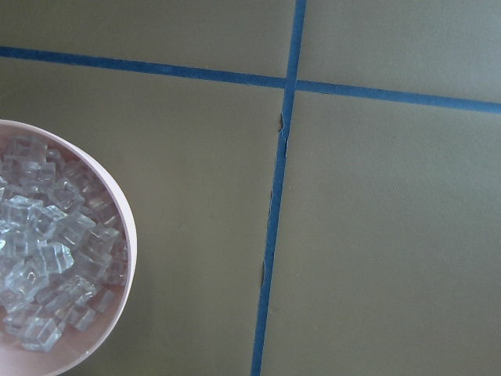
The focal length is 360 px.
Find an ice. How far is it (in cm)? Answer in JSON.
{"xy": [39, 334], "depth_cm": 31.1}
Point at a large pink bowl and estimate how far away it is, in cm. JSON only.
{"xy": [75, 345], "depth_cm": 30.1}
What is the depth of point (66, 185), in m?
0.303
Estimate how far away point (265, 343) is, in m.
0.378
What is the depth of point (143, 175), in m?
0.360
